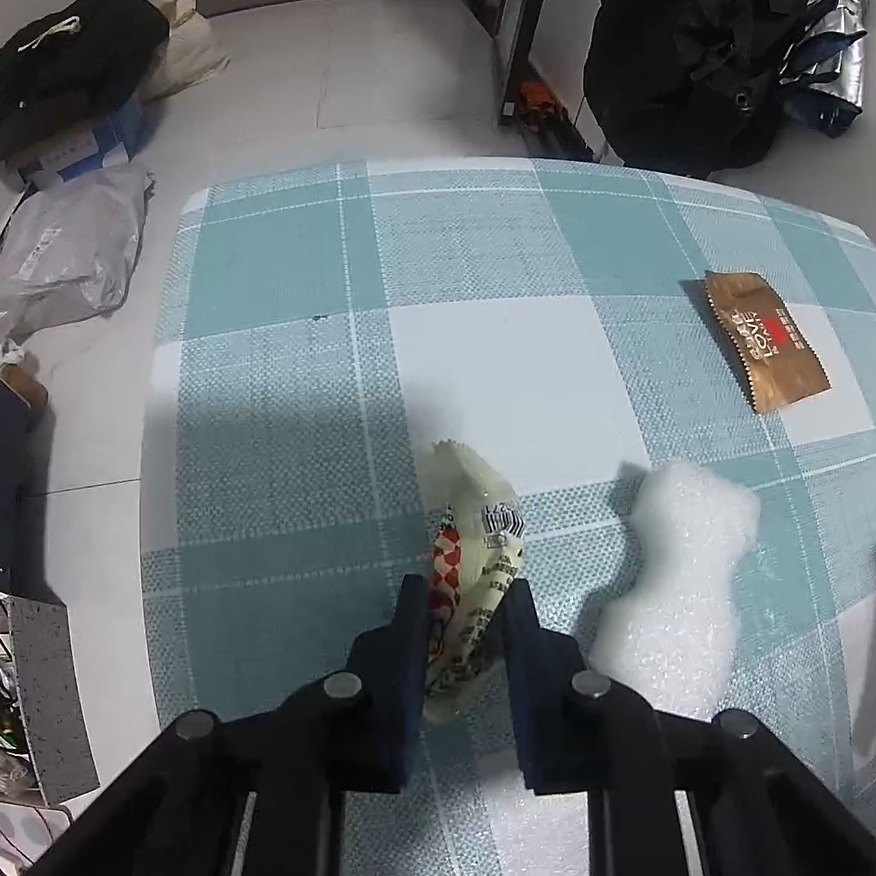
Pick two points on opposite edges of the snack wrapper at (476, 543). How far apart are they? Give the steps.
Actual span ≈ 6.2 cm
Edge pixels: (471, 696), (480, 456)
Span in the image = sqrt((480 - 471)^2 + (696 - 456)^2) = 240 px
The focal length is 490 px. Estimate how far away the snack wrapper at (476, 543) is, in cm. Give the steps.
Depth = focal length * actual span / span in the image = 490 * 6.2 / 240 = 12.7 cm
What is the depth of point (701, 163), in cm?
39.2
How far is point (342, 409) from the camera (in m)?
0.137
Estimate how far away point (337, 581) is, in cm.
12.2
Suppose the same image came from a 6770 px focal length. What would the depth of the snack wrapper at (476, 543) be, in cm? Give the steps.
Depth = focal length * actual span / span in the image = 6770 * 6.2 / 240 = 174.9 cm
